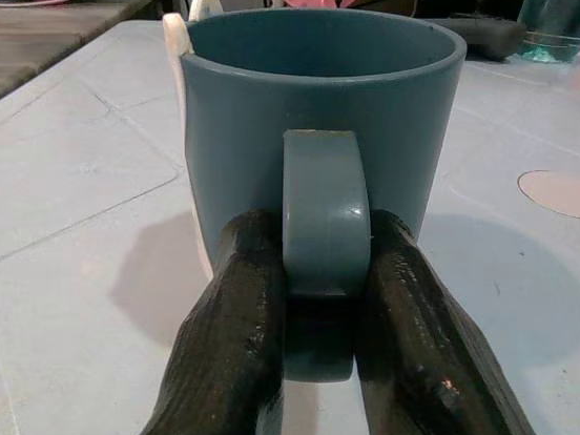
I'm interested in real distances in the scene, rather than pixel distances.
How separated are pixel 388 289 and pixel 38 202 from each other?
0.198 meters

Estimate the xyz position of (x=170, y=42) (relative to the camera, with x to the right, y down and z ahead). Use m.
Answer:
(-0.029, -0.043, 0.102)

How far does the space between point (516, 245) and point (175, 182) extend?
0.169 meters

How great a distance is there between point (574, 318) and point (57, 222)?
0.220m

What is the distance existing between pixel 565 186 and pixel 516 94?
0.152 metres

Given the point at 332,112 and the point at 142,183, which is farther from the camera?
the point at 142,183

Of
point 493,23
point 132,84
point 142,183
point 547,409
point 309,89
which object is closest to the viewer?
point 309,89

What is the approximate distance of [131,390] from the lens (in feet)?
0.429

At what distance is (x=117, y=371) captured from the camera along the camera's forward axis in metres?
0.136

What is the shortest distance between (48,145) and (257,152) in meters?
0.213

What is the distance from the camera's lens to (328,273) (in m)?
0.071

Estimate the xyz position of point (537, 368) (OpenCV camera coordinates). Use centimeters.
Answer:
(8.2, 5.0, 14.4)

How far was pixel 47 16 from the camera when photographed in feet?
1.644

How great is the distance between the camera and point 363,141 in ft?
0.302

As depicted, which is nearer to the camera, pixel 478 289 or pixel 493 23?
pixel 478 289

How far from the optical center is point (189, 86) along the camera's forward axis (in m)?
0.101

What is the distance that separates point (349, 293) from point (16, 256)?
16.1 centimetres

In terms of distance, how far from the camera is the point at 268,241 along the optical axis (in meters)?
0.078

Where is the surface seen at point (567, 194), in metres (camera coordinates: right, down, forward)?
(0.150, -0.012, 0.231)

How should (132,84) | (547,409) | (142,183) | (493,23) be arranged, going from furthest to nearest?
(493,23)
(132,84)
(142,183)
(547,409)

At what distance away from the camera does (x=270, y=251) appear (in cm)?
7.5

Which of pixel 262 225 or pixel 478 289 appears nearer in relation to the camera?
pixel 262 225

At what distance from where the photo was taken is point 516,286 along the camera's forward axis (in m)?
0.174
